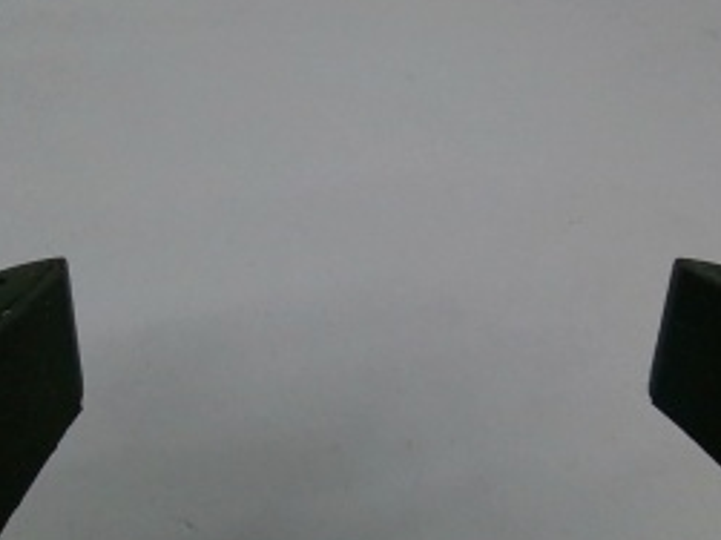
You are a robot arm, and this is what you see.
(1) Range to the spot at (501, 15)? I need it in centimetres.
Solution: about 27.5 centimetres
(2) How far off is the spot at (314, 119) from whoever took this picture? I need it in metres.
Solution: about 0.213 metres
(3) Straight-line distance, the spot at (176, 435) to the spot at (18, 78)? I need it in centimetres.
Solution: about 13.3 centimetres
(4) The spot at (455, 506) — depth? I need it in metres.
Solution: about 0.146 metres
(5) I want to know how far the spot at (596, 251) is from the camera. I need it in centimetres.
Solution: about 20.4 centimetres
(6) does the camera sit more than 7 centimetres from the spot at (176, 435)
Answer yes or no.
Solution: yes
